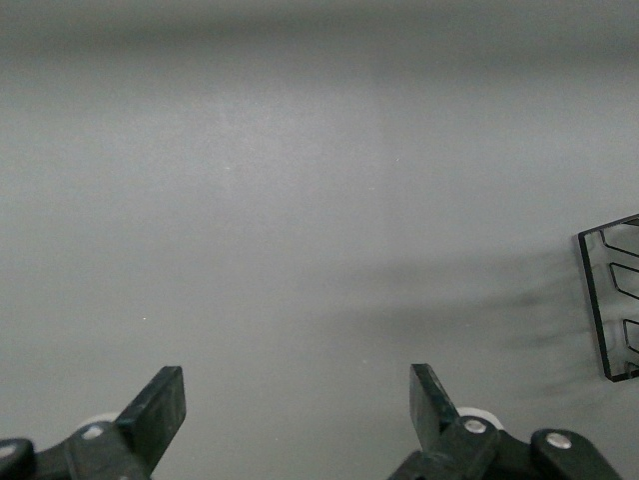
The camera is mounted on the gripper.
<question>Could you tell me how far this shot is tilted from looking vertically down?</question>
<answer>7°</answer>
